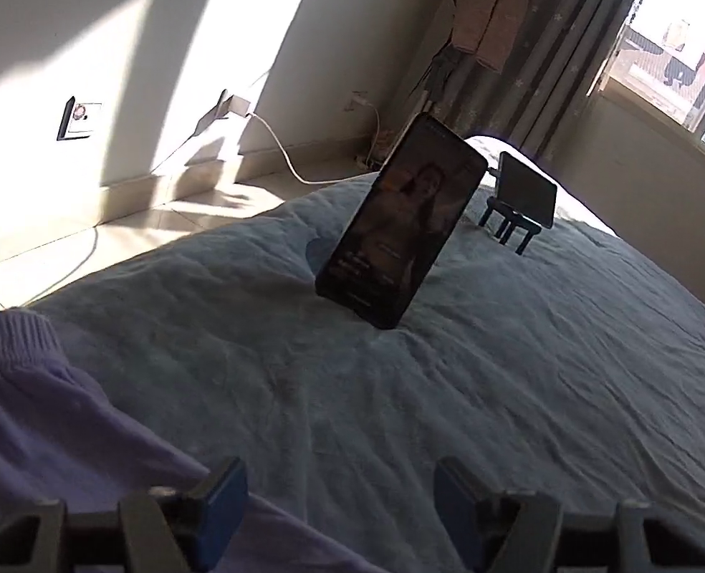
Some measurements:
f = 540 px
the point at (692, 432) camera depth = 496 mm
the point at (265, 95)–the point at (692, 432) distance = 1403 mm
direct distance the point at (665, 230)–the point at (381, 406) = 2479 mm
